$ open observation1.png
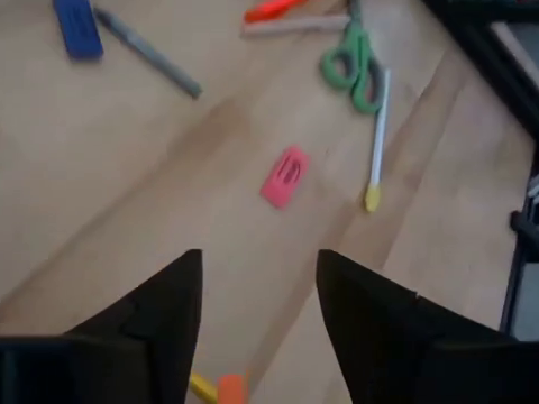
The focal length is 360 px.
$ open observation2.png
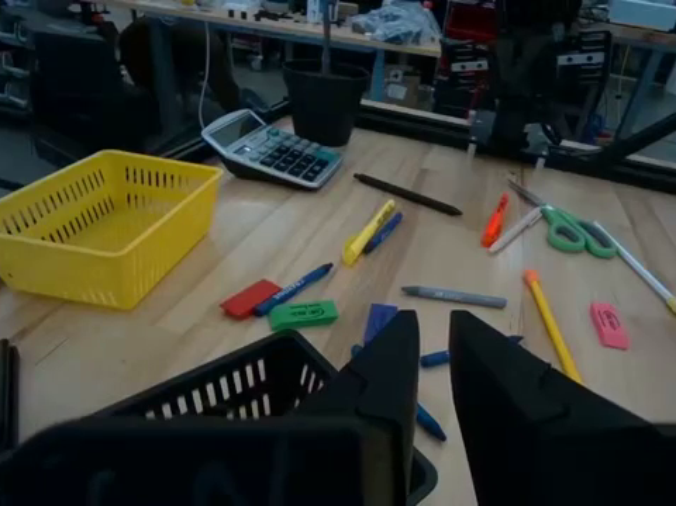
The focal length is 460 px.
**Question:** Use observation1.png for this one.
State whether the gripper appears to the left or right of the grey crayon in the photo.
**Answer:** right

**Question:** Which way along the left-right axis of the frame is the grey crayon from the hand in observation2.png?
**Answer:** right

